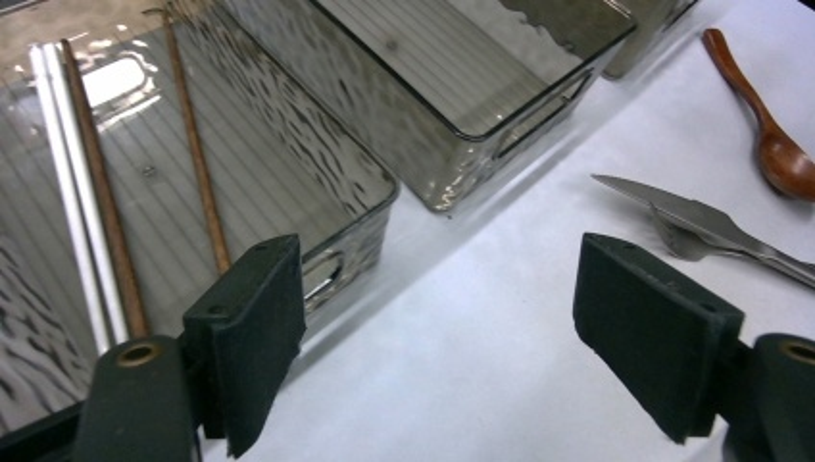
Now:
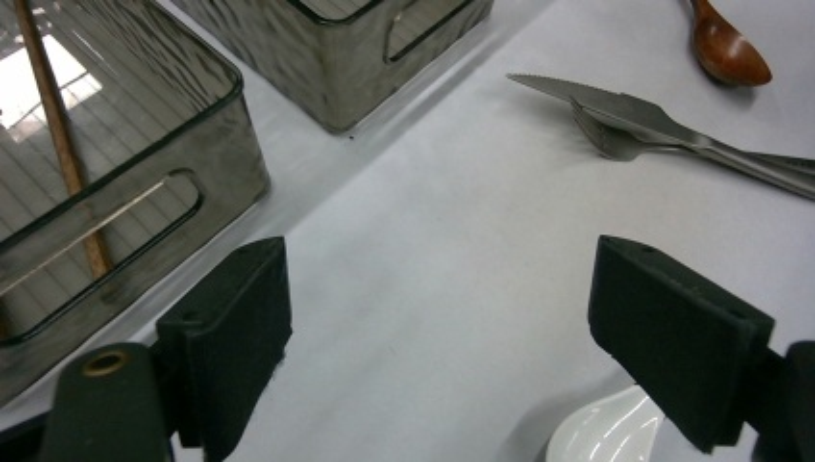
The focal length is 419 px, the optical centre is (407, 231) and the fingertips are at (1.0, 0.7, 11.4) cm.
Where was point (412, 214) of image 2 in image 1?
[501, 294]
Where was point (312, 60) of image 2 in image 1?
[438, 158]
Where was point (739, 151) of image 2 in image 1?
[800, 262]
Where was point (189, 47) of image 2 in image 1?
[348, 145]
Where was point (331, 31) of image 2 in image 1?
[466, 143]
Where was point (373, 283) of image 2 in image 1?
[465, 355]
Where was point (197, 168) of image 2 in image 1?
[346, 251]
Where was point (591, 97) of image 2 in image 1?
[665, 201]
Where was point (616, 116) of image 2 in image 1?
[686, 220]
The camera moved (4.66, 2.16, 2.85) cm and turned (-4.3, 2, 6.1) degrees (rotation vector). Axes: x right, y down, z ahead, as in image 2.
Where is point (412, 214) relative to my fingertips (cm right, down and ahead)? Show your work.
Match in image 1: (501, 294)
Lens distortion: small
Without the rotation = (501, 294) rotated by (4.3, -2, -6.1) degrees = (490, 252)
Parallax in x = 490 - 412 = 78 px
Pixels from centre = 490 - 407 = 83 px
Depth = (focal length × move right - pixels from centre × move ahead) / parallax = (419 × 4.66 - 83 × 2.85) / 78 = (1952.54 - 236.55) / 78 = 1715.99 / 78 = 22.0 cm
Right of the camera = (x - centre x) × depth / focal length = (412 - 407) × 22.0 / 419 = 0.3 cm
Down from the camera = (y - centre y) × depth / focal length = (214 - 231) × 22.0 / 419 = -0.9 cm
Offset = (right, down, depth) - fingertips = (0.3, -0.9, 22.0) - (1.0, 0.7, 11.4) = (-0.7, -1.6, 10.6) cm
If I closed now, would that point be between the fingertips? no
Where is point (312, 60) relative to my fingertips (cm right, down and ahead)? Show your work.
Match in image 1: (438, 158)
Lens distortion: small
Without the rotation = (438, 158) rotated by (4.3, -2, -6.1) degrees = (414, 123)
Parallax in x = 414 - 312 = 102 px
Pixels from centre = 414 - 407 = 7 px
Depth = (focal length × move right - pixels from centre × move ahead) / parallax = (419 × 4.66 - 7 × 2.85) / 102 = (1952.54 - 19.95) / 102 = 1932.59 / 102 = 18.9 cm
Right of the camera = (x - centre x) × depth / focal length = (312 - 407) × 18.9 / 419 = -4.3 cm
Down from the camera = (y - centre y) × depth / focal length = (60 - 231) × 18.9 / 419 = -7.7 cm
Offset = (right, down, depth) - fingertips = (-4.3, -7.7, 18.9) - (1.0, 0.7, 11.4) = (-5.3, -8.4, 7.5) cm
If I closed now, would that point be between the fingertips? no
